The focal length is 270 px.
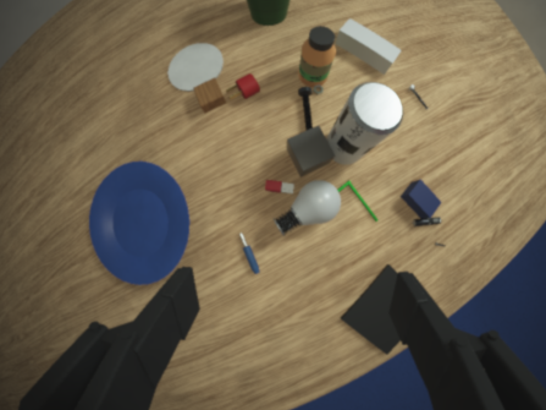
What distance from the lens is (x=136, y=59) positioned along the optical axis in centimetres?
36.2

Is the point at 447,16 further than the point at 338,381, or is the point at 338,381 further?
the point at 447,16

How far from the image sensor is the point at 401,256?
33.1 centimetres

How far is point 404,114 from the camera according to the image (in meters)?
0.344

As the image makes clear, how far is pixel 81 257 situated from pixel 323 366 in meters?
0.399

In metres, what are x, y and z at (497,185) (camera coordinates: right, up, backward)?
(0.373, 0.032, -0.332)

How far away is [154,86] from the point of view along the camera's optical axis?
14.06 inches

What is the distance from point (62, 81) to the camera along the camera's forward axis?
14.44 inches

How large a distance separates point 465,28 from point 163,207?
2.104ft

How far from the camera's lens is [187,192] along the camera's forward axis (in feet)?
1.130

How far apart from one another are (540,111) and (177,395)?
34.52 inches

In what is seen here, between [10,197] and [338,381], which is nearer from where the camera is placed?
[338,381]

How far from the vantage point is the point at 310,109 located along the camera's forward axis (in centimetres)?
34.7

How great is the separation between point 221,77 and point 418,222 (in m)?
0.344

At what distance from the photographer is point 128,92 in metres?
0.358

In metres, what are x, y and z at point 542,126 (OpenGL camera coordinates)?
(0.564, 0.166, -0.335)
